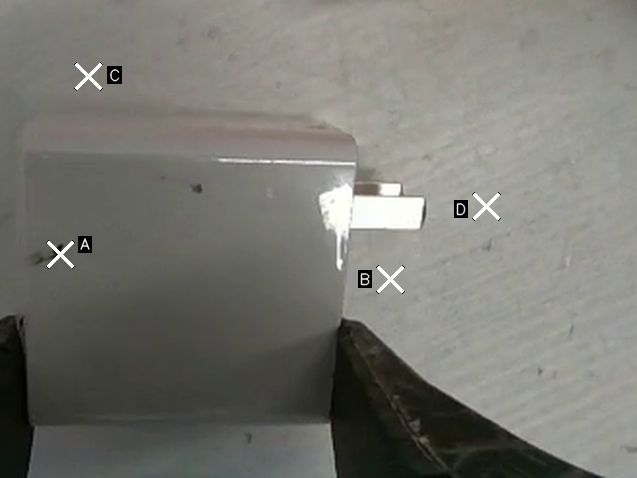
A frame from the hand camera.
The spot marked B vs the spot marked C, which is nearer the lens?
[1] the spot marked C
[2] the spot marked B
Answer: [1]
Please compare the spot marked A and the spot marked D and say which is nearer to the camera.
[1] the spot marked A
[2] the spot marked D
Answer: [1]
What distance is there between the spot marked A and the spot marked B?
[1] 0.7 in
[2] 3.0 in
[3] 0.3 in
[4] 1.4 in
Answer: [2]
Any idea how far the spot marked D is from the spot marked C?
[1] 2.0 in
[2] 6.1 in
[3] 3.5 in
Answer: [3]
